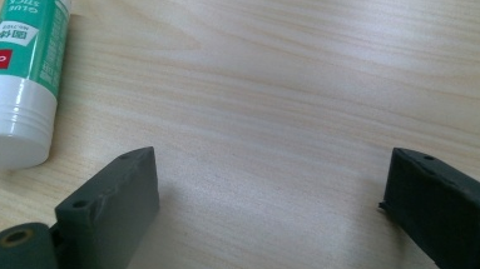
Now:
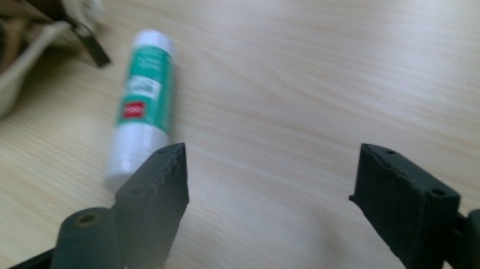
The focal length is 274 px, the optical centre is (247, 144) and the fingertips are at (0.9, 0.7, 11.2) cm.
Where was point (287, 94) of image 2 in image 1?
[209, 37]
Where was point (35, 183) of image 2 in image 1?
out of view
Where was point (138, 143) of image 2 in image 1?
[6, 99]
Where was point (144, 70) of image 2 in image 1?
[15, 14]
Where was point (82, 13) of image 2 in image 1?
out of view
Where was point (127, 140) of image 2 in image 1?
out of view
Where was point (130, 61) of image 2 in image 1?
[0, 6]
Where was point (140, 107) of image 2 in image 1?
[5, 57]
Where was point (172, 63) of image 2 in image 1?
[65, 9]
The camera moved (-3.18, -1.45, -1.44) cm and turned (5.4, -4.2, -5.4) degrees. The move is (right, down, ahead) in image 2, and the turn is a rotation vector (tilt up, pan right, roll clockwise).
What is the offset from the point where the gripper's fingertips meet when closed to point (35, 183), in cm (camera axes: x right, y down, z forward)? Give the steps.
In image 1: out of view, so can't triangulate
Estimated depth ≈ 13.7 cm
Right of the camera = (x - centre x) · depth / focal length = (35 - 247) · 13.7 / 274 = -10.6 cm
Down from the camera = (y - centre y) · depth / focal length = (183 - 144) · 13.7 / 274 = 1.9 cm
Offset = (right, down, depth) - fingertips = (-10.6, 1.9, 13.7) - (0.9, 0.7, 11.2) = (-11.5, 1.2, 2.5) cm
Is that point where the fingertips would close? no
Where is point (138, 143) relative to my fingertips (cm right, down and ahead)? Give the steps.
In image 1: (6, 99)
Lens distortion: small
Corrected for the turn = (6, 99) rotated by (-5.4, 4.2, 5.4) degrees = (46, 107)
Disparity in x = 46 - 138 = -92 px
Pixels from centre = 46 - 247 = -201 px
Depth = (focal length · move right - pixels from centre · move ahead) / disparity = (274 · (-3.18) - (-201) · (-1.44)) / (-92) = (-871.32 - 289.44) / (-92) = -1160.76 / (-92) = 12.6 cm
Right of the camera = (x - centre x) · depth / focal length = (138 - 247) · 12.6 / 274 = -5.0 cm
Down from the camera = (y - centre y) · depth / focal length = (143 - 144) · 12.6 / 274 = 0.0 cm
Offset = (right, down, depth) - fingertips = (-5.0, 0.0, 12.6) - (0.9, 0.7, 11.2) = (-5.9, -0.7, 1.4) cm
Is that point where the fingertips would close? no
